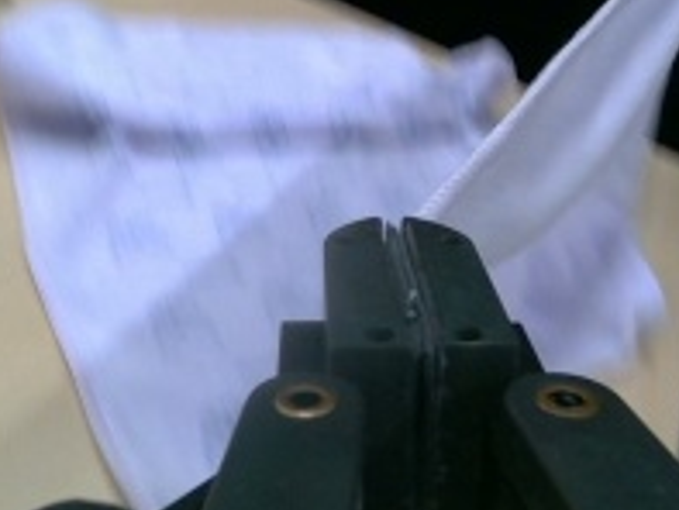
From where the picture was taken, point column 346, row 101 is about 48.5 cm away.
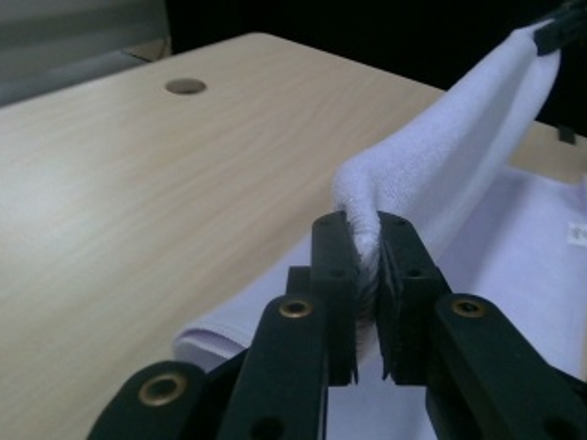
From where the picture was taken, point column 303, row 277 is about 8.8 cm away.
